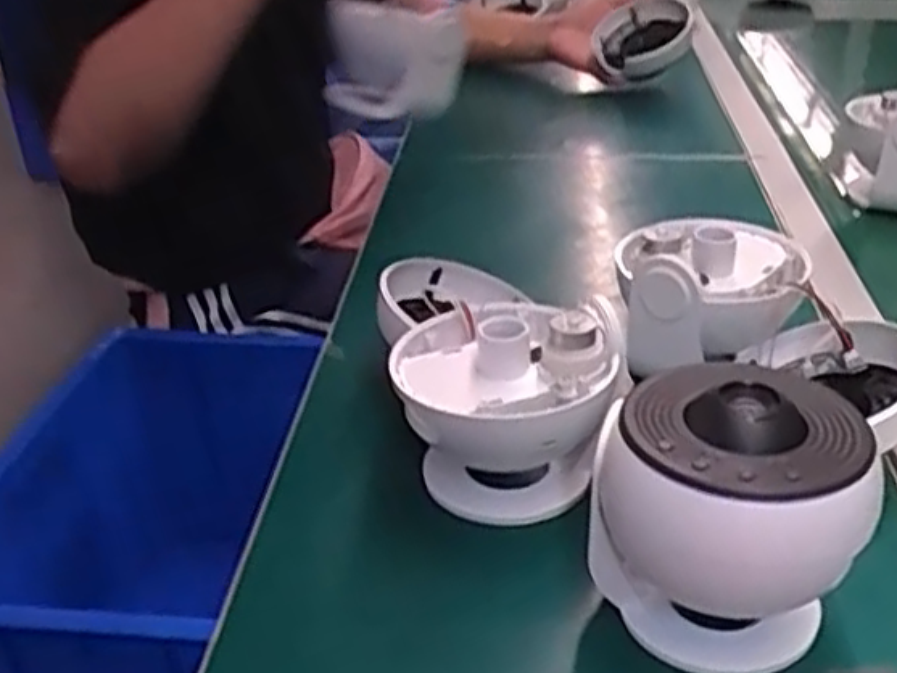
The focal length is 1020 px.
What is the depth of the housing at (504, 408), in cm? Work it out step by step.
Edge pixels: (489, 273), (489, 525)
Actual span ≈ 13.7 cm
Apparent span = 525 − 273 = 252 px
Distance = focal length × actual span ÷ apparent span = 1020 × 13.7 ÷ 252 = 55.5 cm
